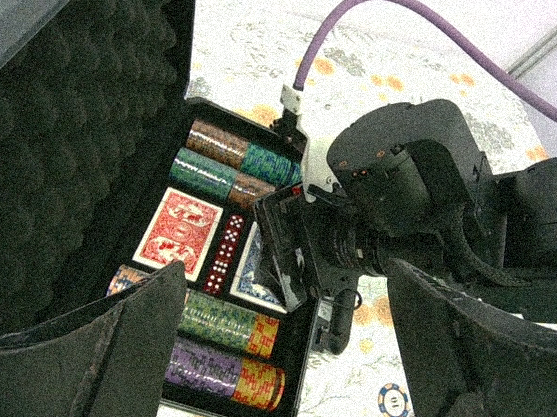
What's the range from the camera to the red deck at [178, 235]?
approximately 0.379m

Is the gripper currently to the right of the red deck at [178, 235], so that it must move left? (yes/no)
yes

